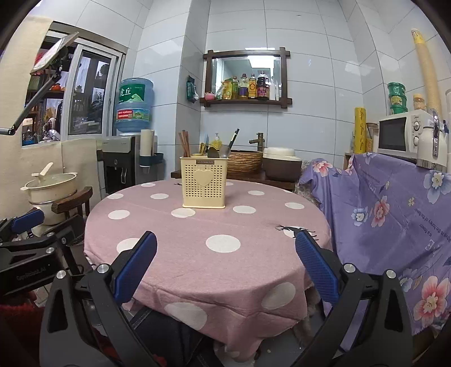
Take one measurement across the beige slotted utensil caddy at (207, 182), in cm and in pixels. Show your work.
Actual size: about 13.0 cm
Edges: (182, 181), (225, 183)
Size in pixels = sqrt((225 - 182)^2 + (183 - 181)^2) = 43 px
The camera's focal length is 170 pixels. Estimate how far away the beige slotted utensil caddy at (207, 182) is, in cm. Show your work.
Distance from the camera = focal length * actual size / size in pixels = 170 * 13.0 / 43 = 51.4 cm
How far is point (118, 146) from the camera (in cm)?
93.2
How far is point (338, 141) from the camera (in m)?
1.192
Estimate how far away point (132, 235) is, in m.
0.334
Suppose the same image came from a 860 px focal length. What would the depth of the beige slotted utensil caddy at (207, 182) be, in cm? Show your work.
Distance from the camera = focal length * actual size / size in pixels = 860 * 13.0 / 43 = 260.0 cm
